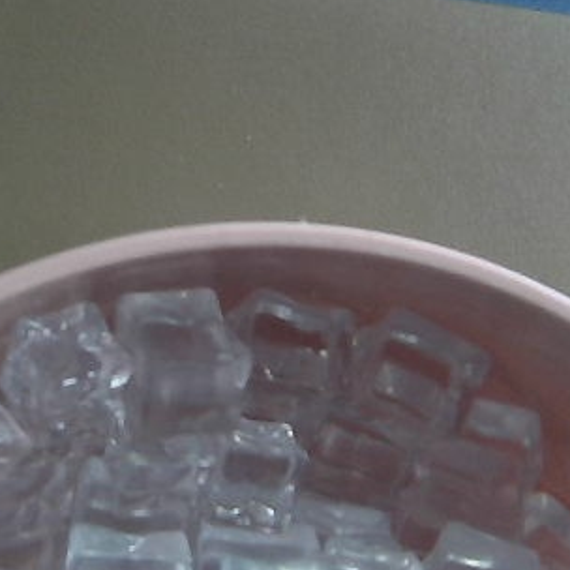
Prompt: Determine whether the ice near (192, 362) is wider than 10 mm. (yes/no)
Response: yes

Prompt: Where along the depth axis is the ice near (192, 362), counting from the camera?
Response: roughly 17.4 cm

